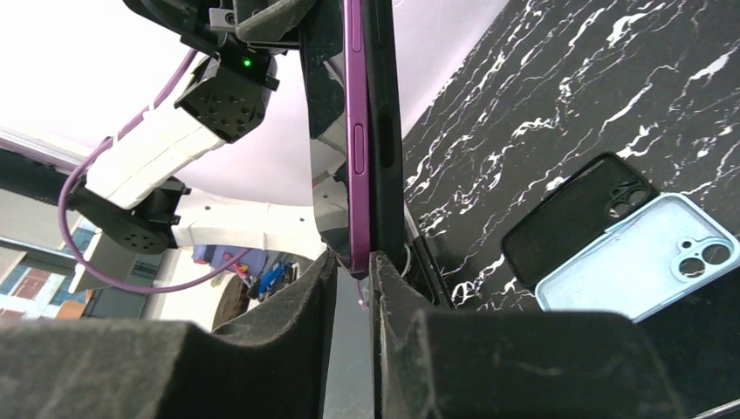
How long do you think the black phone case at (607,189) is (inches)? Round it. 6
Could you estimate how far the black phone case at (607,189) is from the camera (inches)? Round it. 14
